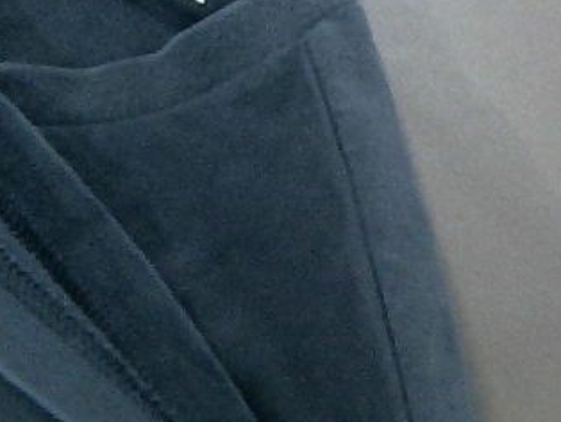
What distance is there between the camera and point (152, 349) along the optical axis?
0.193 metres

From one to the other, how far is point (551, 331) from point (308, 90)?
8.1cm

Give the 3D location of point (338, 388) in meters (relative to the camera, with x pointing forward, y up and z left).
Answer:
(0.185, -0.040, -0.013)

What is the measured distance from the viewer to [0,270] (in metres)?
0.195

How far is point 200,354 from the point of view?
19.2 cm

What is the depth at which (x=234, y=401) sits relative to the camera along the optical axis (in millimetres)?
188

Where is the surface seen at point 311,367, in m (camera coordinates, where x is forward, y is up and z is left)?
(0.188, -0.036, -0.007)

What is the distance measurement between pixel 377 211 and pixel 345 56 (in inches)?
1.51

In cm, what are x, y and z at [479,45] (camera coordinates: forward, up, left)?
(19.7, 3.9, -4.7)

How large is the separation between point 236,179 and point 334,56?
38 millimetres

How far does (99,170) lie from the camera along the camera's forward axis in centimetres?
20.5

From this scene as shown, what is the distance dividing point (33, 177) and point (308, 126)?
6.6cm

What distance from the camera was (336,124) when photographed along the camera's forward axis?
0.644 ft

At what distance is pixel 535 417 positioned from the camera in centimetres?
18.5

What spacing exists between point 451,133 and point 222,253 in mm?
61

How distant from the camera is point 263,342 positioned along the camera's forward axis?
0.629 feet

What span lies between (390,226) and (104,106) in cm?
7.5

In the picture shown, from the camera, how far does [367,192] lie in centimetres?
19.2
